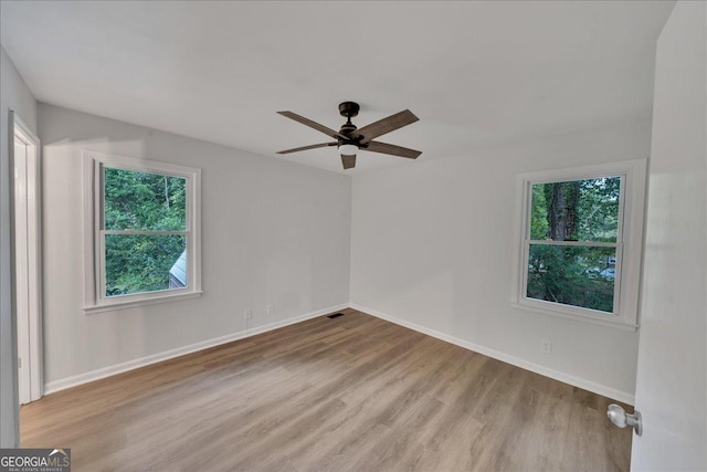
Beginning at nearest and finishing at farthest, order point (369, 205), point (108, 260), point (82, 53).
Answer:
point (82, 53) < point (108, 260) < point (369, 205)

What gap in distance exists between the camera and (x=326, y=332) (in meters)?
3.65

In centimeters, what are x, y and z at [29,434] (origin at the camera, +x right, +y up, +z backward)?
(-215, -132, -177)

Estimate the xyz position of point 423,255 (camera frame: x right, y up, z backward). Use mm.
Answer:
(973, -276, -3715)

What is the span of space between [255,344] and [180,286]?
1.08 meters

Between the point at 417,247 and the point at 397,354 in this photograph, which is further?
the point at 417,247

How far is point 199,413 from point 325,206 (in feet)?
9.82

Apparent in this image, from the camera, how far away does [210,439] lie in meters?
1.81

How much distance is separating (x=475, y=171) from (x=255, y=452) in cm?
334

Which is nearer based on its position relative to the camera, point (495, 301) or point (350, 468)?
point (350, 468)

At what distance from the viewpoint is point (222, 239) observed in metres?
3.19

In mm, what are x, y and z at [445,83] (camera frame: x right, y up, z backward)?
(608, 1005, -1766)

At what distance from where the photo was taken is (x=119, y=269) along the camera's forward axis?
257 cm

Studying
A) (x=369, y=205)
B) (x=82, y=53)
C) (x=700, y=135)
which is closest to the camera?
(x=700, y=135)

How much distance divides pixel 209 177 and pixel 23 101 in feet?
4.59

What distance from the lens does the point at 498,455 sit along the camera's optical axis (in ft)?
5.73

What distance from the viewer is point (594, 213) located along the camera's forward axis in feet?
8.20

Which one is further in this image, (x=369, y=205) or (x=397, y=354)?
(x=369, y=205)

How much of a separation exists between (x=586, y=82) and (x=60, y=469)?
13.0 ft

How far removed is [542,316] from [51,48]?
13.9ft

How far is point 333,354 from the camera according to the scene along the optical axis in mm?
3041

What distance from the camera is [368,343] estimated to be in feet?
11.0

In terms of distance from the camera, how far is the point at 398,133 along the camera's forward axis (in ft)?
8.55
